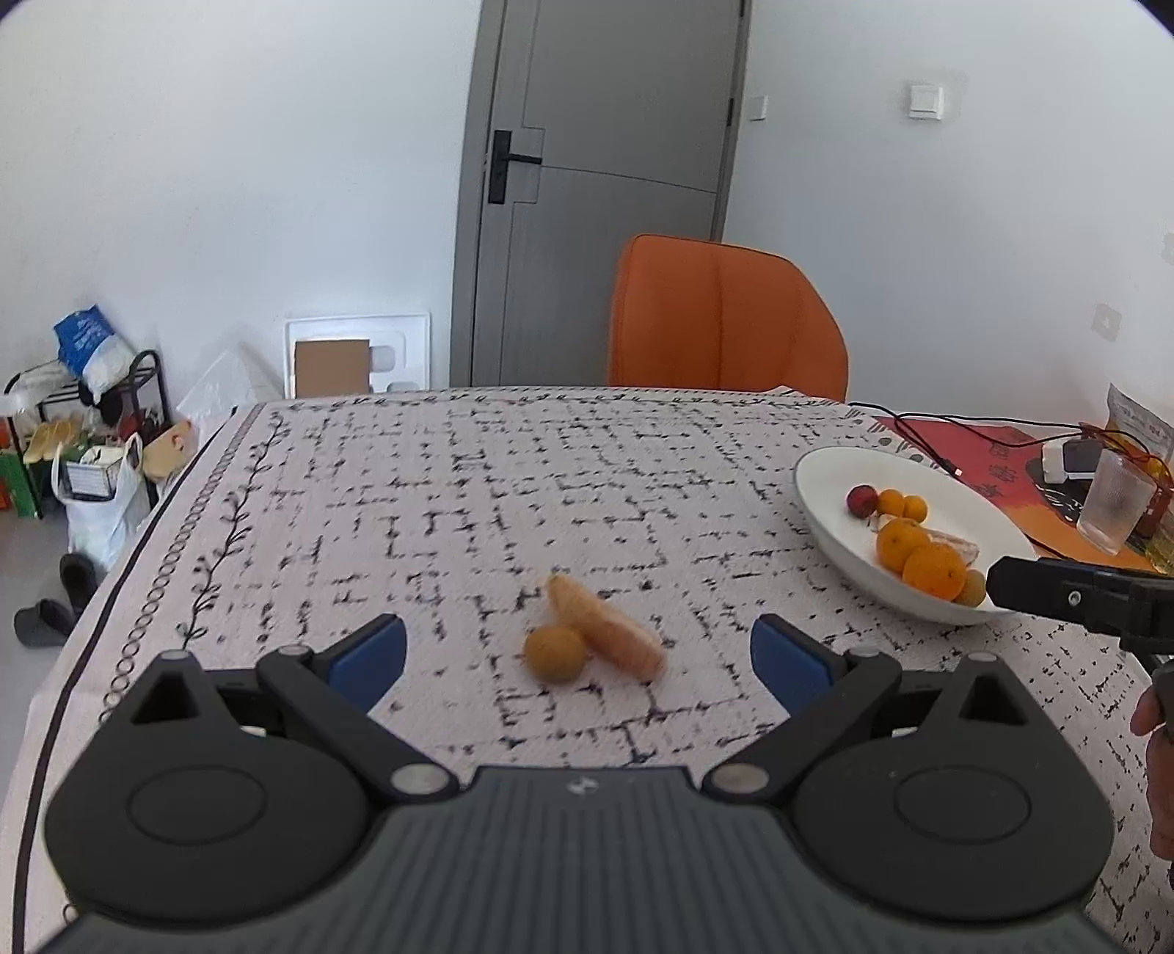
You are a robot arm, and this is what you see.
Q1. Listing the small round yellow-brown fruit at (556, 654) and the small dark red fruit at (862, 498) by position from left to right, someone accidentally reversed the order. Which ended up last, the small round yellow-brown fruit at (556, 654) or the small dark red fruit at (862, 498)?
A1. the small round yellow-brown fruit

Q2. Where, left or right, would the white bowl at (829, 472) be in a top-bottom flipped copy of the picture?
A2. right

Q3. Splitting the image down the middle and listing items per half, on which half's list, right or left, does the white bowl at (829, 472) not appear?
A3. left

Q4. Would the small dark red fruit at (862, 498) be cut away before the middle if you cropped the photo bit by bit from its left side?
A4. no

